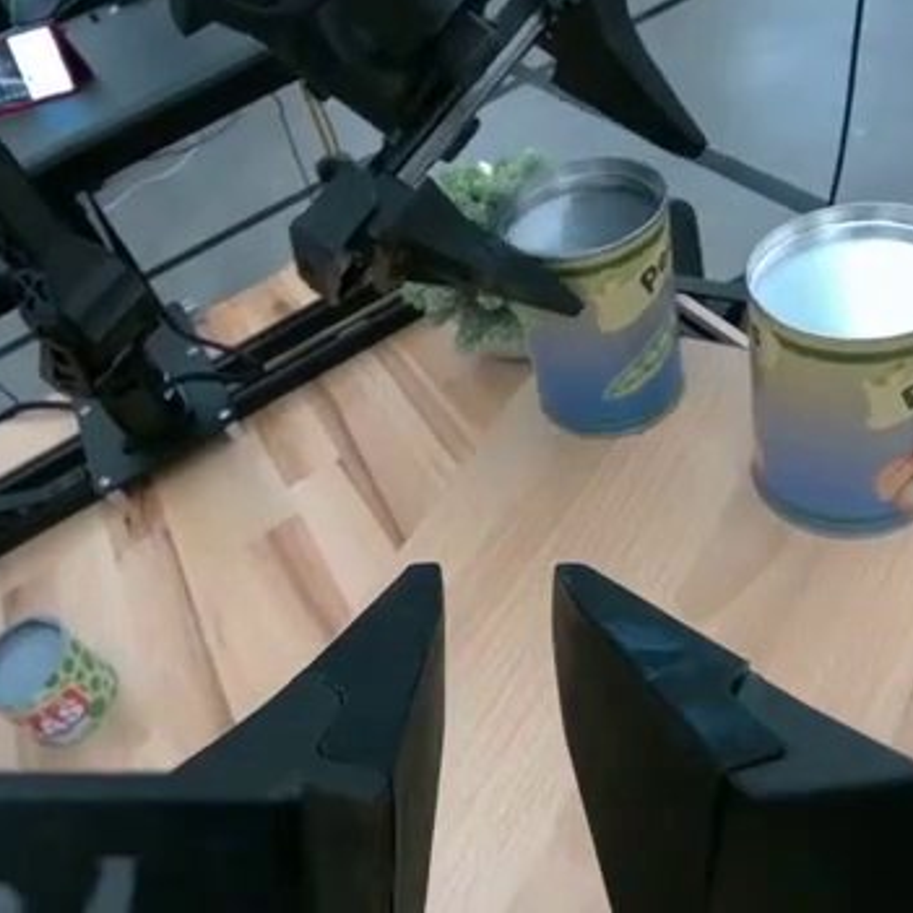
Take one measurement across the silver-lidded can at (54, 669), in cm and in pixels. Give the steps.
Real size ≈ 6.0 cm
Edges: (16, 725), (75, 639)
Size in pixels = √((75 − 16)² + (725 − 639)²) = 104 px
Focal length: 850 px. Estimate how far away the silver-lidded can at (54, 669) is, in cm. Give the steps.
Distance from the camera = focal length × real size ÷ size in pixels = 850 × 6.0 ÷ 104 = 49.0 cm
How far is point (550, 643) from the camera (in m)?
0.318
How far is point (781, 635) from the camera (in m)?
0.295
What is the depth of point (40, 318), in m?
0.575
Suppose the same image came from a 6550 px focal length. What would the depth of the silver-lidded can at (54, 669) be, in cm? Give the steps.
Distance from the camera = focal length × real size ÷ size in pixels = 6550 × 6.0 ÷ 104 = 377.9 cm
